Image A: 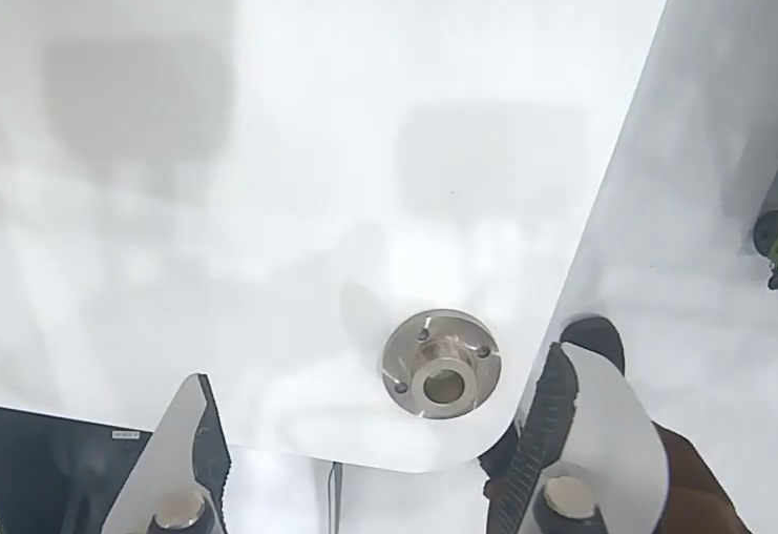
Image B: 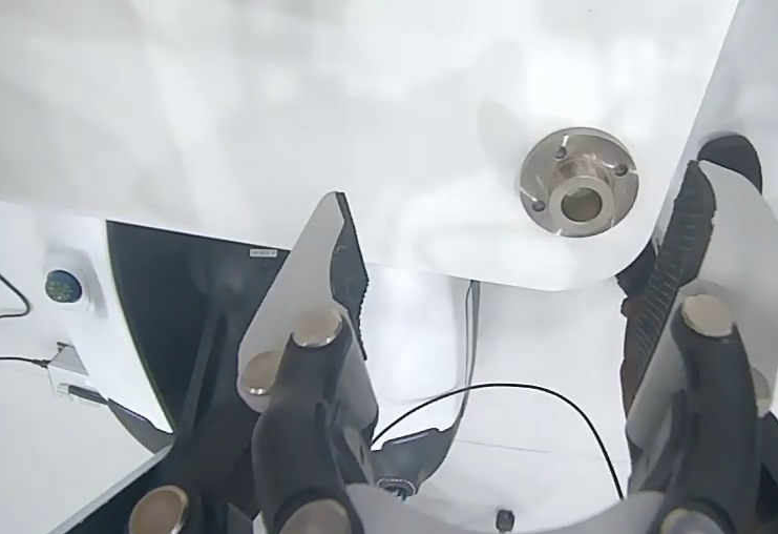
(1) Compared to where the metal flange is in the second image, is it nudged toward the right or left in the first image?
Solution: Left.
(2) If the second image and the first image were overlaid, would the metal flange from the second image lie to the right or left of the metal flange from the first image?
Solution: Right.
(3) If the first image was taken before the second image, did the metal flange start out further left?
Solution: Yes.
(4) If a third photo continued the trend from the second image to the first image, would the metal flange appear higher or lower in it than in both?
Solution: Lower.
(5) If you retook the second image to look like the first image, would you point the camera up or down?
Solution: Up.
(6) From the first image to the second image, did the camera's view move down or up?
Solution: Down.
